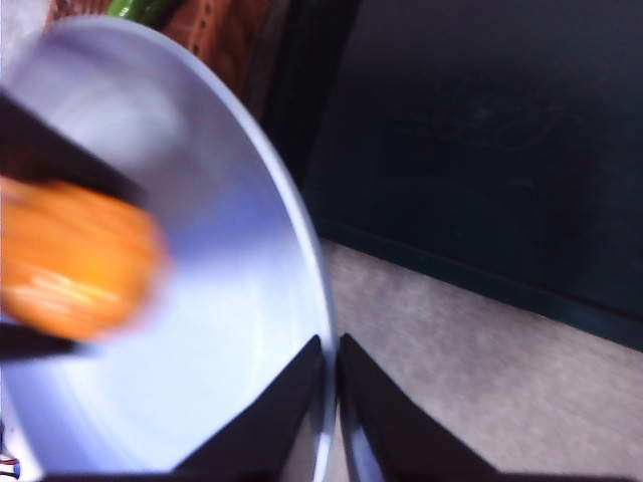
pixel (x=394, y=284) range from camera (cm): 23.5
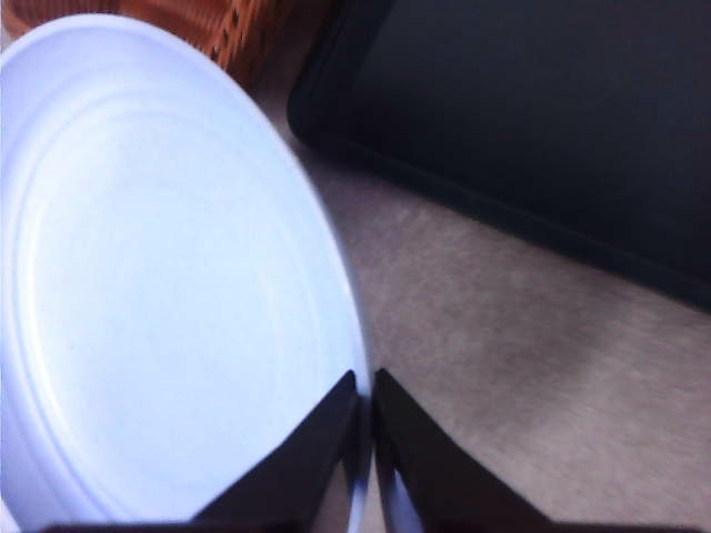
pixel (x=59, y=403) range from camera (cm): 18.9
